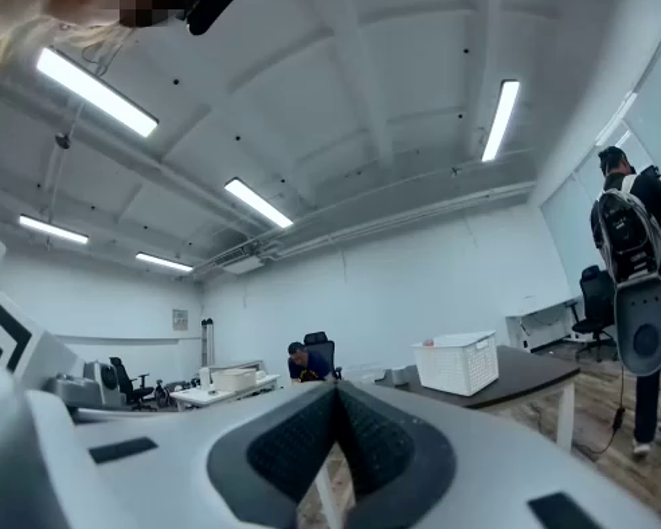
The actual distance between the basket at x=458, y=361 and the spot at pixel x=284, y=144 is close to 3.2 metres.
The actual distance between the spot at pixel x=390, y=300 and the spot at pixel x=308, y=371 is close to 2.0 metres.
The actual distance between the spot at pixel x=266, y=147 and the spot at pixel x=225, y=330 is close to 4.3 metres.
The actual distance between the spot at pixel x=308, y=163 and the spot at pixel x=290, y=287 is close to 2.4 metres.
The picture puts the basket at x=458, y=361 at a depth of 0.6 metres.
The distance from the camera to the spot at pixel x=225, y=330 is 4.6 metres.
